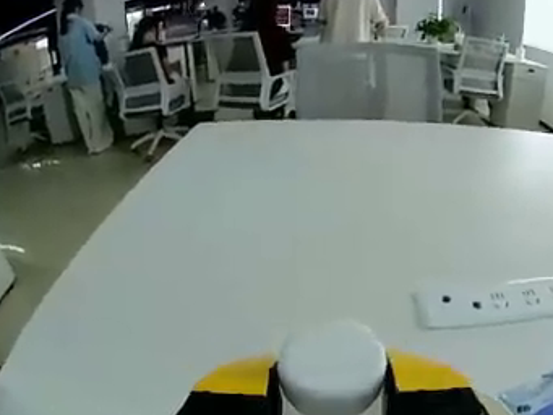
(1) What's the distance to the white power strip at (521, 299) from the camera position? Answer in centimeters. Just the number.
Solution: 29.0
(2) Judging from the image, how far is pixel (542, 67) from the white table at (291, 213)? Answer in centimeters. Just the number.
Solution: 328.8
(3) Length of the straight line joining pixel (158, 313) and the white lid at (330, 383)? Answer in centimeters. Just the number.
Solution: 29.6
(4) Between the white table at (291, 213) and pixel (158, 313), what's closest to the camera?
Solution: pixel (158, 313)
